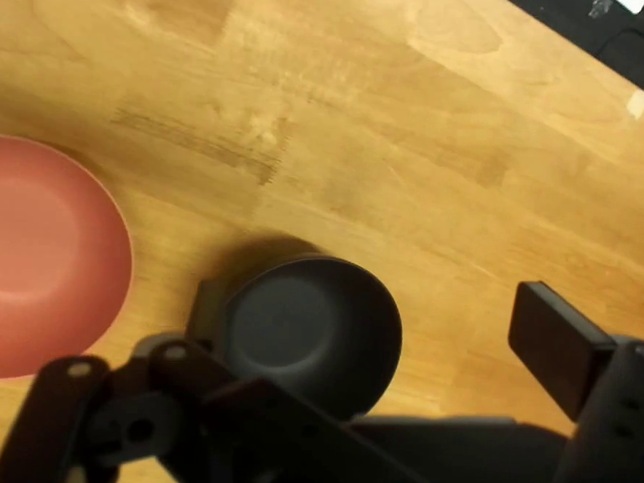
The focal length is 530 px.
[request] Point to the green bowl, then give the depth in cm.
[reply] There isn't a green bowl in this view.
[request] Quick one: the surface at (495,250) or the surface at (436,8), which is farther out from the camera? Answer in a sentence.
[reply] It would be the surface at (495,250).
